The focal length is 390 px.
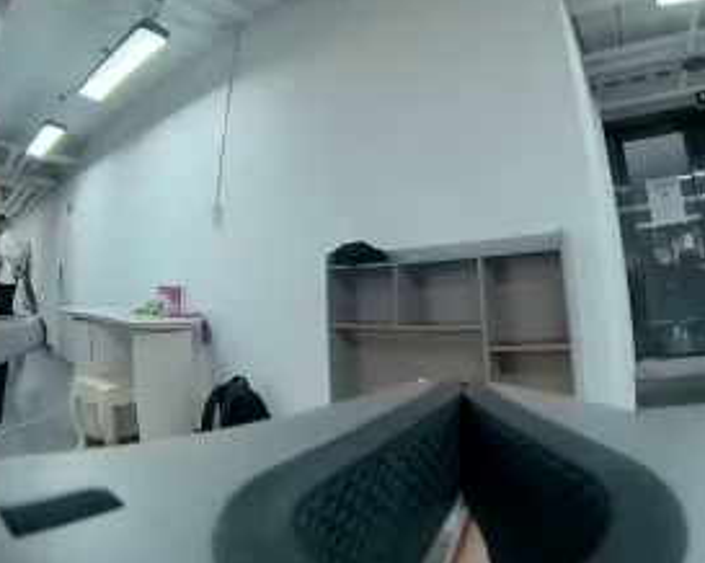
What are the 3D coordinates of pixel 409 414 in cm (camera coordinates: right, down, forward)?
(1.4, 3.6, 10.5)

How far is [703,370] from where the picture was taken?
2.56 m

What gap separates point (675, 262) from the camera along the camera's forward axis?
2756mm

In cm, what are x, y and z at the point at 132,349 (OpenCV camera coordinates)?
(-102.8, 34.7, 185.0)

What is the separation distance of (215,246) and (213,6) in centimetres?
147.1

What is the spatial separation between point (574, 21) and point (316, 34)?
1707 millimetres

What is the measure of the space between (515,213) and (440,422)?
118.7cm

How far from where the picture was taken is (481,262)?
3.674ft

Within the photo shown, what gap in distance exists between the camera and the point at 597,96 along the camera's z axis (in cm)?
268.1

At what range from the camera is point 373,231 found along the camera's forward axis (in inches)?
59.68

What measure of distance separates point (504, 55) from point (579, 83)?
317mm

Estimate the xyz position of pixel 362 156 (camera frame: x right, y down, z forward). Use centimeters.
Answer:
(2.9, -50.8, 154.5)

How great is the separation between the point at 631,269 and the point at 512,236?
2776mm

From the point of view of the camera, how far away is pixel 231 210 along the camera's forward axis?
2110 mm

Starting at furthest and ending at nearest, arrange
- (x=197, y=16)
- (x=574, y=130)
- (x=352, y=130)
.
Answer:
(x=197, y=16)
(x=352, y=130)
(x=574, y=130)

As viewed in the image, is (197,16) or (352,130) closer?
(352,130)

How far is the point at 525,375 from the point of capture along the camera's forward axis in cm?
116.1

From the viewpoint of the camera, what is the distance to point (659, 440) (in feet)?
0.22

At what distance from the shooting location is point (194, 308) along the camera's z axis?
2.31 m

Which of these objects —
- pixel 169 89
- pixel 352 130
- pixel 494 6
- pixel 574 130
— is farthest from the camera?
pixel 169 89

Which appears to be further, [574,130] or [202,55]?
[202,55]

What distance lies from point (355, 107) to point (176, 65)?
2020mm

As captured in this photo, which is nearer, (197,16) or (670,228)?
(197,16)
